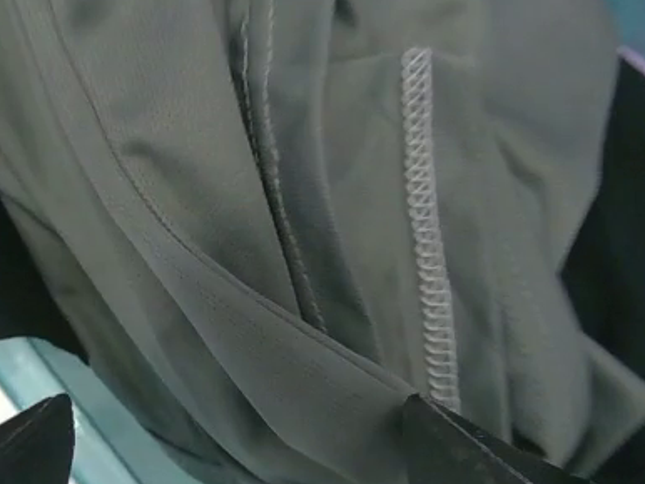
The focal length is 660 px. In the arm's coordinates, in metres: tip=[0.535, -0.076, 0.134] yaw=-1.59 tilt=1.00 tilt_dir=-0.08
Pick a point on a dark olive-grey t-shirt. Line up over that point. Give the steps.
Dark olive-grey t-shirt: pixel (363, 209)
Going straight down, the gripper lands at: (233, 414)
Gap right in the picture ≈ 0.031 m
Gap up in the picture ≈ 0.050 m
Picture right, in the arm's axes = (cos(yaw), sin(yaw)) = (cos(-1.59), sin(-1.59)) = (-0.019, -1.000)
Picture up, in the arm's axes = (-sin(yaw), cos(yaw)) = (1.000, -0.019)
Move = gap right · picture right + gap up · picture up = 0.031 · (-0.019, -1.000) + 0.050 · (1.000, -0.019) = (0.049, -0.032) m
New position = tip + move = (0.535, -0.076) + (0.049, -0.032) = (0.584, -0.108) m
Length of the move = √(0.049² + (-0.032)²) = 0.059 m
Lined up to begin with (within 0.02 m)? 0.059 ≥ 0.02, so no
